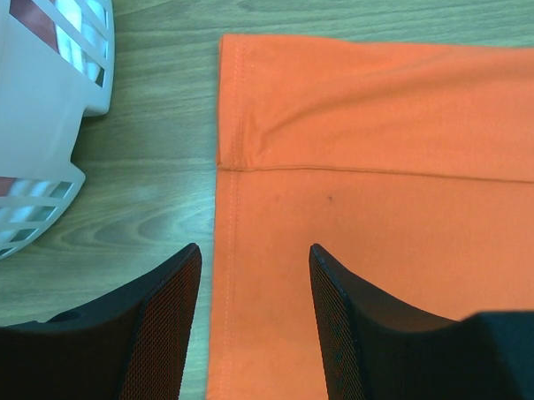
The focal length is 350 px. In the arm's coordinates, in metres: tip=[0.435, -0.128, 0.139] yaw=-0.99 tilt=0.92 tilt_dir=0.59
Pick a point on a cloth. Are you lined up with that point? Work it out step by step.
Cloth: pixel (398, 155)
Spot straight below the gripper: (263, 240)
Offset right in the image ≈ 0.103 m
Offset up in the image ≈ 0.063 m
Image right, in the arm's axes = (cos(yaw), sin(yaw)) = (cos(-0.99), sin(-0.99)) = (0.549, -0.836)
Image up, in the arm's axes = (-sin(yaw), cos(yaw)) = (0.836, 0.549)
Move = offset right * image right + offset up * image up = 0.103 * (0.549, -0.836) + 0.063 * (0.836, 0.549) = (0.109, -0.052) m
Goal = tip + move = (0.435, -0.128) + (0.109, -0.052) = (0.544, -0.180) m
Length of the move = sqrt(0.109^2 + (-0.052)^2) = 0.121 m
Lined up (within 0.02 m)? 0.121 >= 0.02, so no
